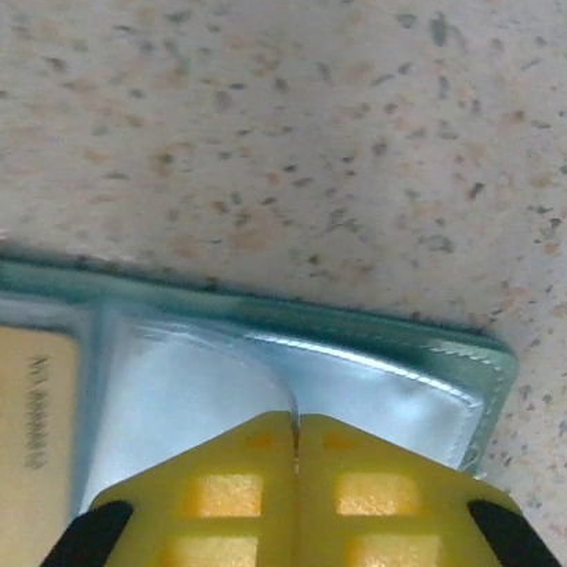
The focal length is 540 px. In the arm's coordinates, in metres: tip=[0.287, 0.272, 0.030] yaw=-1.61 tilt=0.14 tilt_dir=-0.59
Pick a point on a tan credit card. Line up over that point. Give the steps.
Tan credit card: pixel (8, 376)
Spot straight below the gripper: (292, 396)
Gap right in the image: about -0.049 m
Gap up in the image: about 0.011 m
Image right, in the arm's axes = (cos(yaw), sin(yaw)) = (cos(-1.61), sin(-1.61)) = (-0.039, -0.999)
Image up, in the arm's axes = (-sin(yaw), cos(yaw)) = (0.999, -0.039)
Move = gap right * image right + gap up * image up = -0.049 * (-0.039, -0.999) + 0.011 * (0.999, -0.039) = (0.013, 0.049) m
Target = tip + move = (0.287, 0.272) + (0.013, 0.049) = (0.300, 0.321) m
Length of the move = sqrt(0.013^2 + 0.049^2) = 0.051 m
Lined up already (within 0.02 m)? 0.051 >= 0.02, so no
